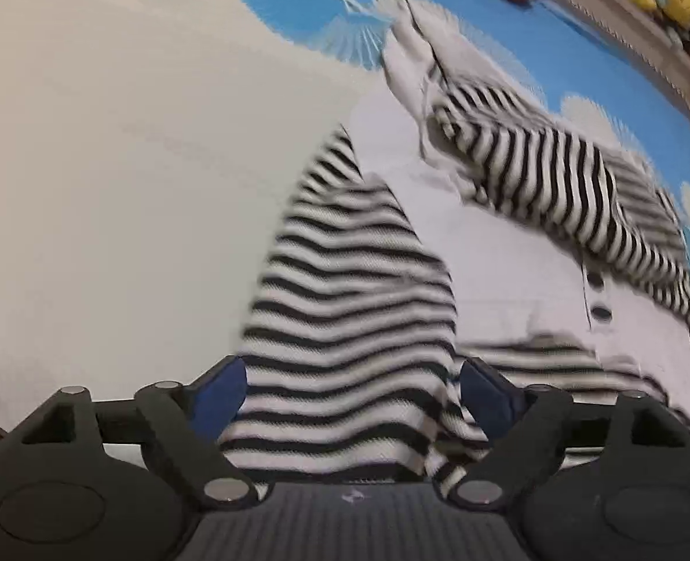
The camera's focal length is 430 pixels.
Query: Estimate the camera's range to the point at column 581, row 17. Use a full sentence.
Result: The camera depth at the point at column 581, row 17 is 940 mm.
Query: Tell me which of the point at column 338, row 184 and the point at column 269, row 22 sits nearer to the lens. Use a full sentence.
Result: Between the point at column 338, row 184 and the point at column 269, row 22, the one that comes first in depth is the point at column 338, row 184.
Query: Which is at a greater distance from the camera, the point at column 527, row 448 or the point at column 317, row 127? Use a full sentence.
Result: From the camera's viewpoint, the farther of the point at column 527, row 448 and the point at column 317, row 127 is the point at column 317, row 127.
Query: I'd like the distance from the camera to the point at column 333, row 196. Use a full sentence.
Result: The image puts the point at column 333, row 196 at a depth of 294 mm.
